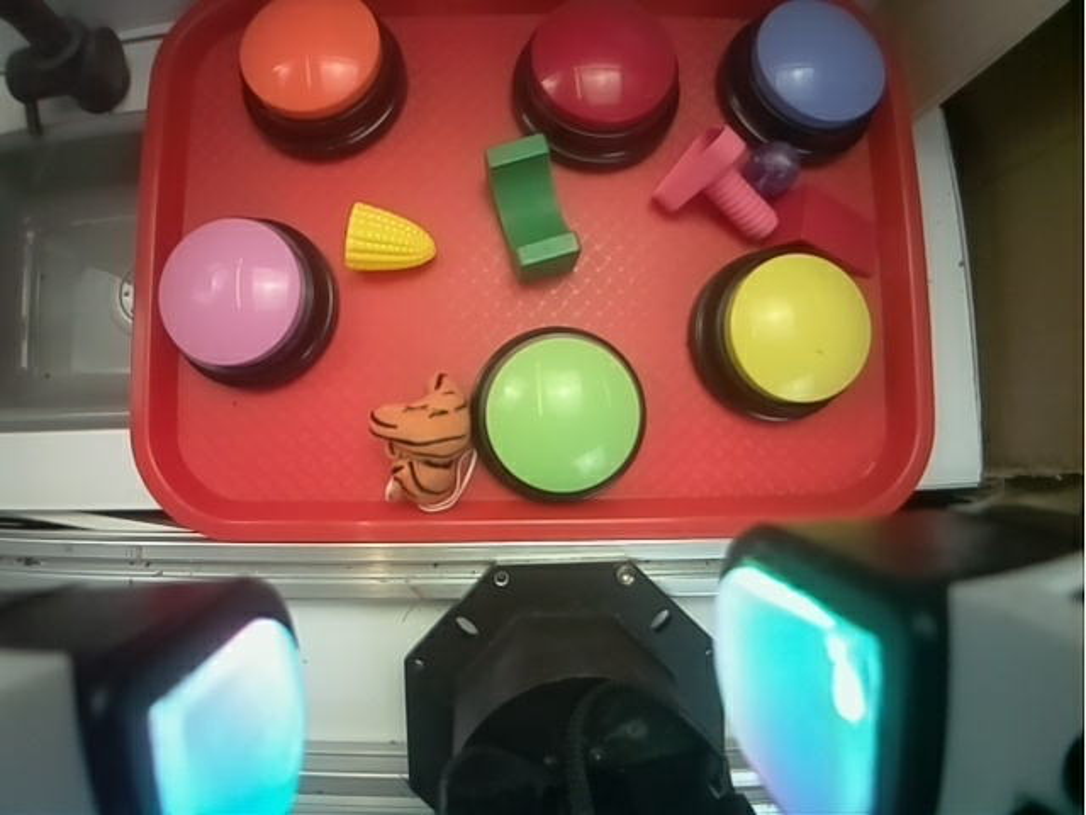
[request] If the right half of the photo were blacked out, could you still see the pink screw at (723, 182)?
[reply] No.
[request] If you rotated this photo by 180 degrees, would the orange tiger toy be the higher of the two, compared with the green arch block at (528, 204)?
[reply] Yes.
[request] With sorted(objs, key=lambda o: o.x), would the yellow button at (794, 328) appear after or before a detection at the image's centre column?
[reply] After.
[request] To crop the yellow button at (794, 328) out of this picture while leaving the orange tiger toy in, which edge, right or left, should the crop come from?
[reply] Right.
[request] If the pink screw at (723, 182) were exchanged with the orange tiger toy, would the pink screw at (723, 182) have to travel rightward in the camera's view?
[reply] No.
